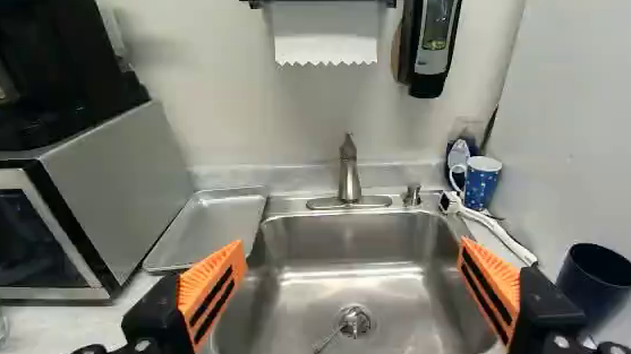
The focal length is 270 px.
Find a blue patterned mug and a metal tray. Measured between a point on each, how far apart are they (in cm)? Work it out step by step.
Blue patterned mug: at (483, 169), depth ≈ 71.3 cm
Metal tray: at (216, 217), depth ≈ 79.1 cm
Gap in the image plane ≈ 75.5 cm
Depth gap = 79.1 − 71.3 = 7.8 cm
Distance = √(gap in the image plane² + depth gap²) = √(75.5² + 7.8²) = 75.9 cm
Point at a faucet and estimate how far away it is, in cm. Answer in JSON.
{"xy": [352, 189], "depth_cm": 77.1}
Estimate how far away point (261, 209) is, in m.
0.77
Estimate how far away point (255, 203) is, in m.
0.83
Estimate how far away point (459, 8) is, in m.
0.60
